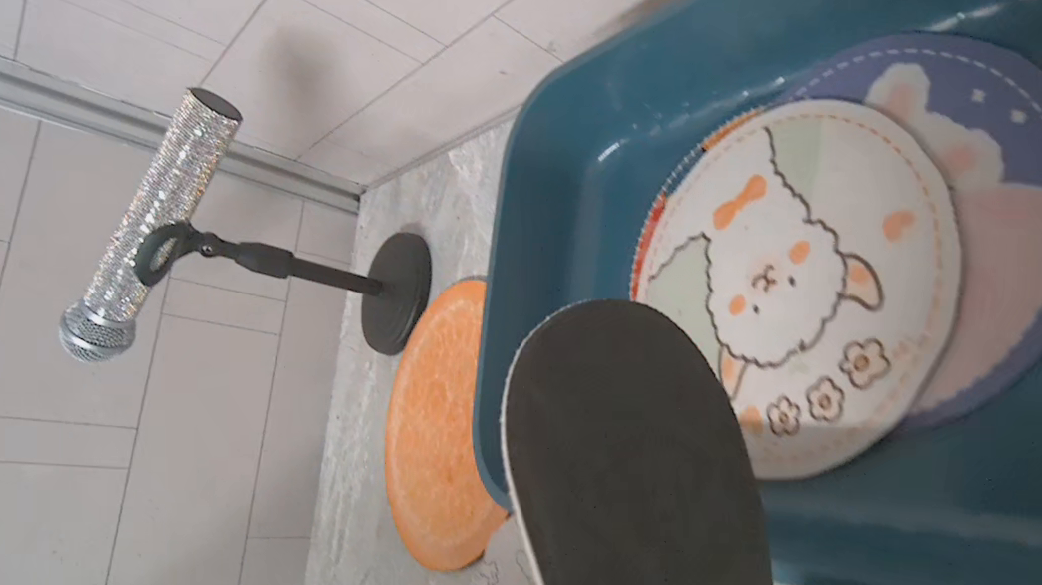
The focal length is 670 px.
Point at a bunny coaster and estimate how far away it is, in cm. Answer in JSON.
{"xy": [795, 261], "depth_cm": 32.5}
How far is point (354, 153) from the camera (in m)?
0.752
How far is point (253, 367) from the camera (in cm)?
77.1
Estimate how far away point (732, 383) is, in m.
0.342
